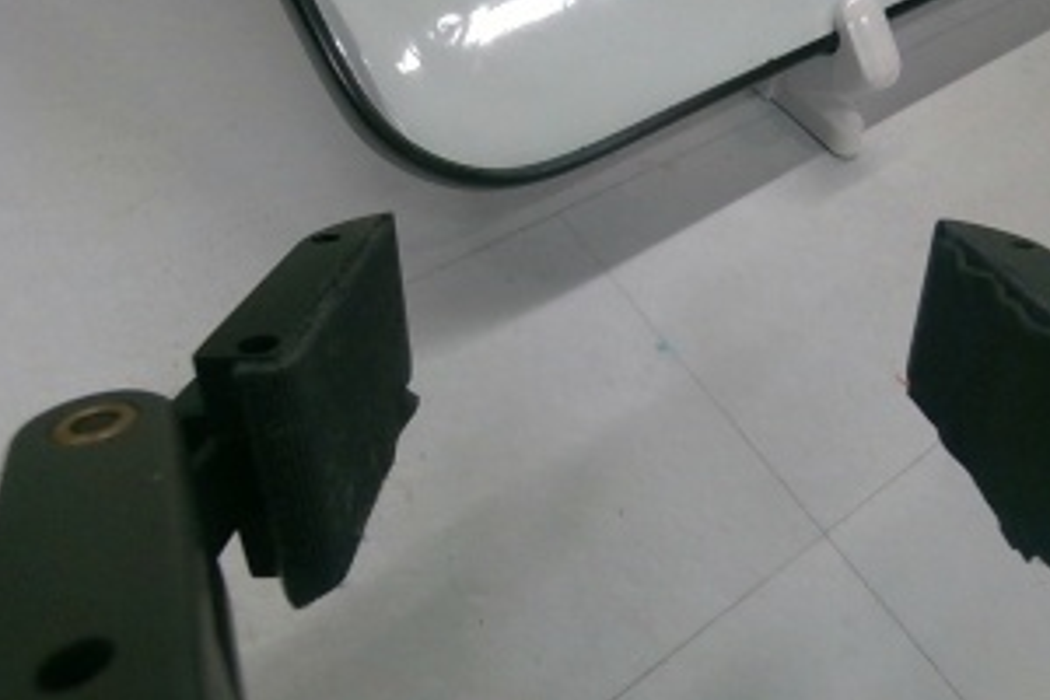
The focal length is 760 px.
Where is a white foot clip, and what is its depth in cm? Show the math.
Pixel: (820, 89)
Endpoints: (806, 126), (891, 33)
Apparent size = √((891 − 806)² + (126 − 33)²) = 126 px
Physical size ≈ 3.0 cm
Distance = focal length × physical size ÷ apparent size = 760 × 3.0 ÷ 126 = 18.1 cm
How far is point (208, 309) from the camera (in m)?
0.156
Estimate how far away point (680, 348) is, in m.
0.163
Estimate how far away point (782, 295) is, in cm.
17.3
